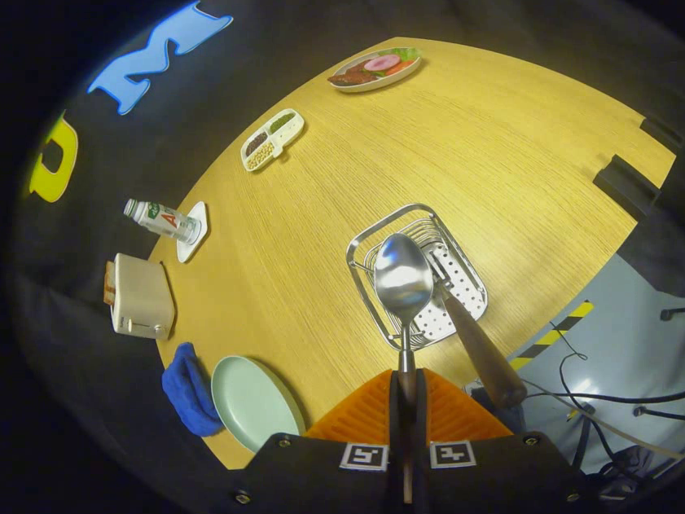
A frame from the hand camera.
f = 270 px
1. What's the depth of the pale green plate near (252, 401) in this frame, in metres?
Depth: 0.335 metres.
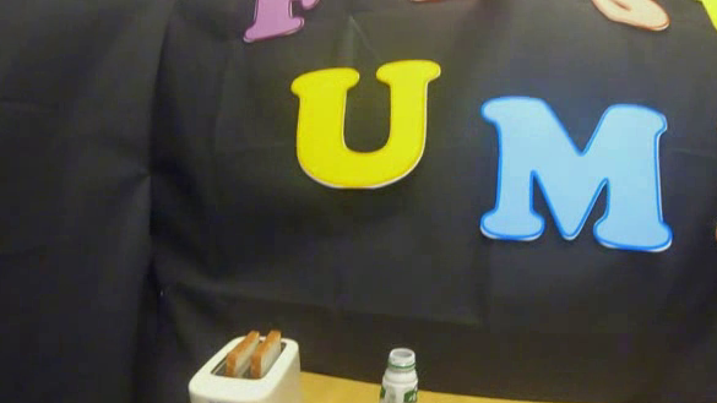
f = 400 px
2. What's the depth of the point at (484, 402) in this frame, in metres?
Depth: 0.688 metres.
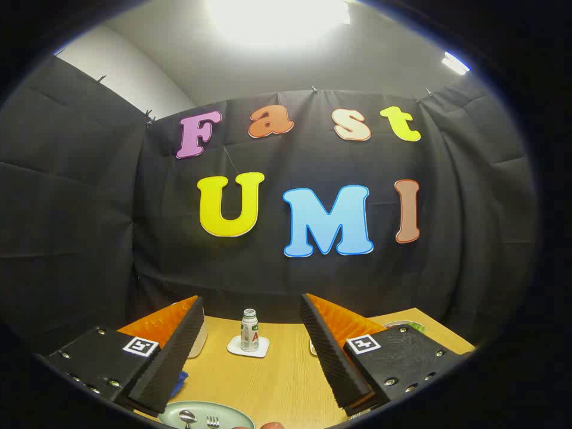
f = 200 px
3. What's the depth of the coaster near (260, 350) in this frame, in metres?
Depth: 0.502 metres.
